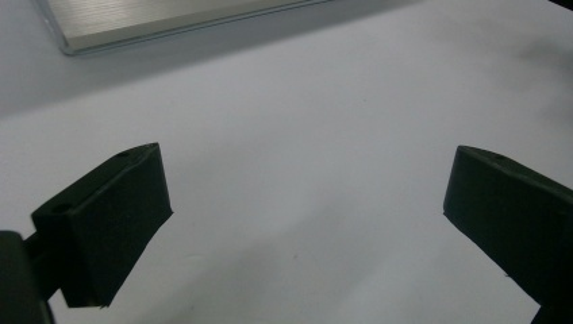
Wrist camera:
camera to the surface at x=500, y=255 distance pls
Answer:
Approximately 7 centimetres
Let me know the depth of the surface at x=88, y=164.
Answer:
Approximately 16 centimetres
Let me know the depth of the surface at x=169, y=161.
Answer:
Approximately 17 centimetres
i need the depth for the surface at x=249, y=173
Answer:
Approximately 17 centimetres
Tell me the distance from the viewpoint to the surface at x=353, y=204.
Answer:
Approximately 17 centimetres
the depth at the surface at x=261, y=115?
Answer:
Approximately 20 centimetres
